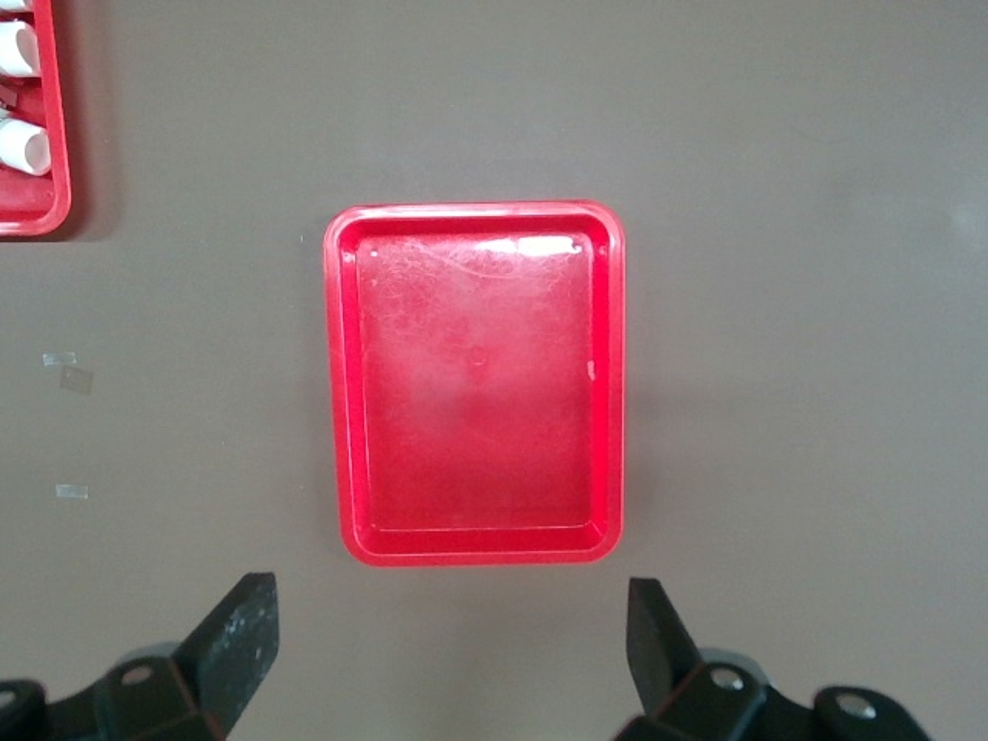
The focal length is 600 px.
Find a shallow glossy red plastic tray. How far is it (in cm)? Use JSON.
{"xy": [474, 315], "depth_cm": 56.1}
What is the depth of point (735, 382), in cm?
57.1
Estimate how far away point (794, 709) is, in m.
0.104
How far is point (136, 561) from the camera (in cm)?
59.7
